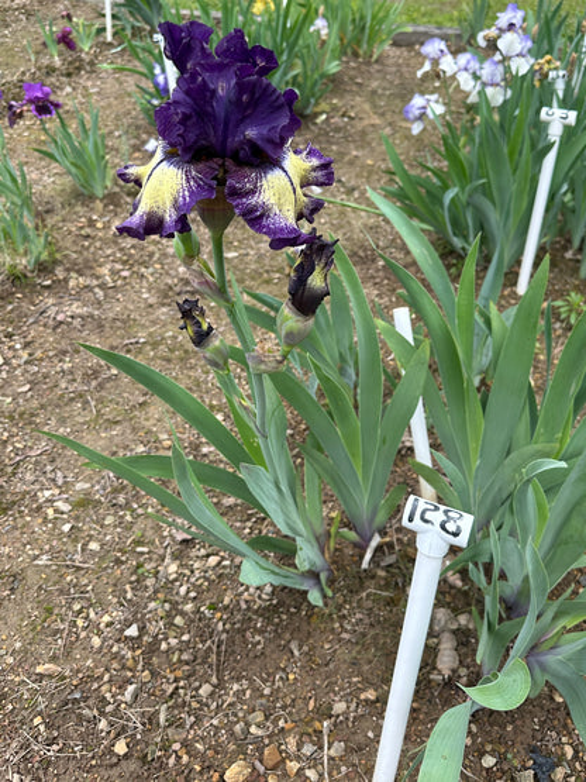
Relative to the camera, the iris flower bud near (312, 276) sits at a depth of 78.9 centimeters.
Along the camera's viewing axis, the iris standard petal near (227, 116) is 73.2 centimeters out.
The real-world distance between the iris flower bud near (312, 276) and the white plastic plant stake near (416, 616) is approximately 28.0 centimeters.
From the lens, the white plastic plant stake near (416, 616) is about 80.9 centimeters away.
